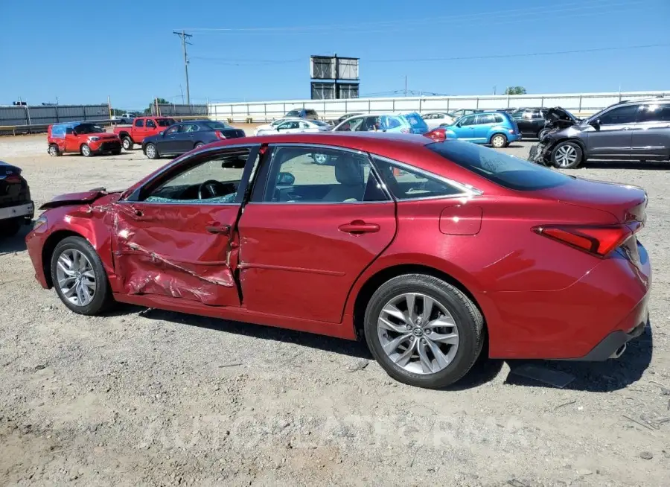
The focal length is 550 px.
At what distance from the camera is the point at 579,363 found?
3740 mm

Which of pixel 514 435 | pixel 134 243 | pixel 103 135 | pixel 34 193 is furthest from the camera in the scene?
pixel 103 135

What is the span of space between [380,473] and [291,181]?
7.03 ft

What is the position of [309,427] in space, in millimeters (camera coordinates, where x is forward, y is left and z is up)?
(3137, 147, -1052)

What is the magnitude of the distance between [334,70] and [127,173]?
192ft

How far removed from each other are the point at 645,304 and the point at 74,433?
3354mm

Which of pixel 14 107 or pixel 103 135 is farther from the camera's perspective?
pixel 14 107

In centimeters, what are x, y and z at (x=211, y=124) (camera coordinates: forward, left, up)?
(2361, 535, 512)

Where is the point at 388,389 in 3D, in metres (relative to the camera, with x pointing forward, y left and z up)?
(3.52, -0.35, -0.94)

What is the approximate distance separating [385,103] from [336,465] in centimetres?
5223

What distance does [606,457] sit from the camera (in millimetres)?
2748

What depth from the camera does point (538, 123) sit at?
2811cm

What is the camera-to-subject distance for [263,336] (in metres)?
4.39

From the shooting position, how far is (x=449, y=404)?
10.8ft

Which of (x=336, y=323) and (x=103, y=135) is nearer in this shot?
(x=336, y=323)

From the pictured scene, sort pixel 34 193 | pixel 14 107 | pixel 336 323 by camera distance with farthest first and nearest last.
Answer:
pixel 14 107 → pixel 34 193 → pixel 336 323

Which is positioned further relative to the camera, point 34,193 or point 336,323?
point 34,193

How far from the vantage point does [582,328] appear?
9.91 feet

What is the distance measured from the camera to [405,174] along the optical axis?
11.5 feet

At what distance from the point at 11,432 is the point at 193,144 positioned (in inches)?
814

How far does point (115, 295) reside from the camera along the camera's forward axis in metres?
4.65

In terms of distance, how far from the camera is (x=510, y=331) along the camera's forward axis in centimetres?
316

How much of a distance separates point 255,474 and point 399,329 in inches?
48.6
